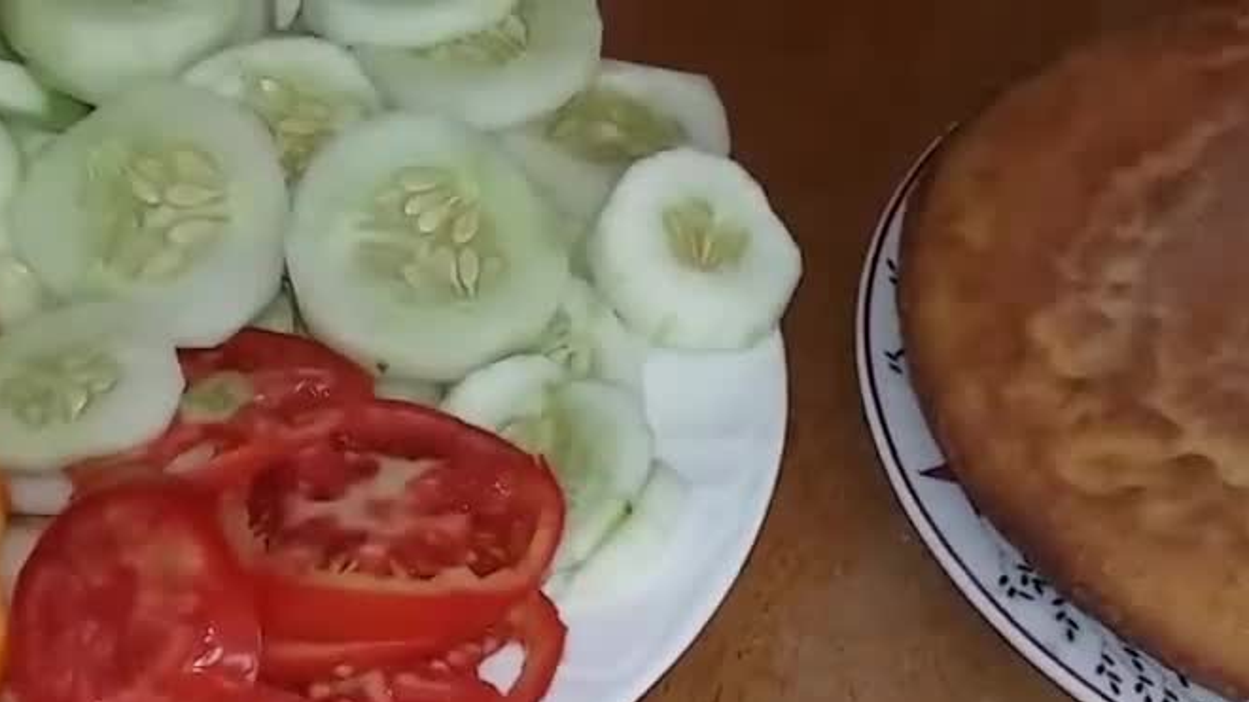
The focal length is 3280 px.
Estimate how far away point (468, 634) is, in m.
0.62
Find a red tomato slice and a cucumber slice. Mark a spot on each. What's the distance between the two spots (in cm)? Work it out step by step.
Red tomato slice: at (392, 526), depth ≈ 61.6 cm
Cucumber slice: at (424, 248), depth ≈ 65.4 cm
Offset across the image ≈ 5.7 cm
Depth offset = 65.4 − 61.6 = 3.8 cm
Total distance = √(offset across the image² + depth offset²) = √(5.7² + 3.8²) = 6.9 cm
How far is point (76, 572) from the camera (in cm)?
60.9
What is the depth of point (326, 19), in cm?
68.5
